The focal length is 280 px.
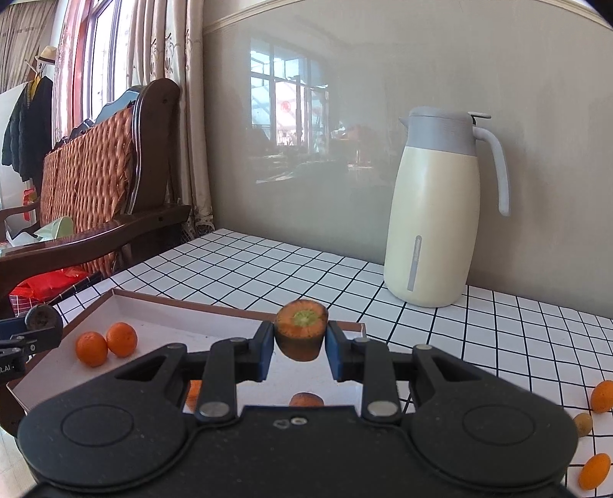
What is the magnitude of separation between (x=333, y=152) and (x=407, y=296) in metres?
0.30

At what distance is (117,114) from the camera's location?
600 millimetres

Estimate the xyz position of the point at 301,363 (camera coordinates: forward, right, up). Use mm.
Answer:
(287, 2, -108)

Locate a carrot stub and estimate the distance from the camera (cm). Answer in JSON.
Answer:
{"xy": [302, 333], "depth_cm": 13.3}

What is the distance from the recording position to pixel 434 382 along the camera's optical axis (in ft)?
0.21

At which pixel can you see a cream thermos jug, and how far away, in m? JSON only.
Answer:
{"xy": [435, 215], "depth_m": 0.329}

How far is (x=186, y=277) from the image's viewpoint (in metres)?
0.47

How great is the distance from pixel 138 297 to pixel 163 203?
41.4 centimetres

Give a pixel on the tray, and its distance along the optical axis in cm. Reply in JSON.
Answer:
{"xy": [153, 307], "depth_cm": 32.5}

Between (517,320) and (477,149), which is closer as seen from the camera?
(517,320)

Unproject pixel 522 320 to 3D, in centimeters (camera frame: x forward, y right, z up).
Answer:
(32.7, 33.4, -9.0)

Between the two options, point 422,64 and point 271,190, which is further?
point 271,190

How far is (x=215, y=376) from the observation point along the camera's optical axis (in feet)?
0.23

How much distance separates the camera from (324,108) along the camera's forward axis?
1.631 feet

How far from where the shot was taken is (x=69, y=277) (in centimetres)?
64.0

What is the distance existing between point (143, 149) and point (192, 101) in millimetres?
170

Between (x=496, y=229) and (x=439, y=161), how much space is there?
0.20 m

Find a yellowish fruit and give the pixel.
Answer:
(583, 424)

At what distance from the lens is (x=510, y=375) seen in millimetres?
241

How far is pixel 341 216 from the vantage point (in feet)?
1.83

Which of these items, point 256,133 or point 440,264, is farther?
point 256,133
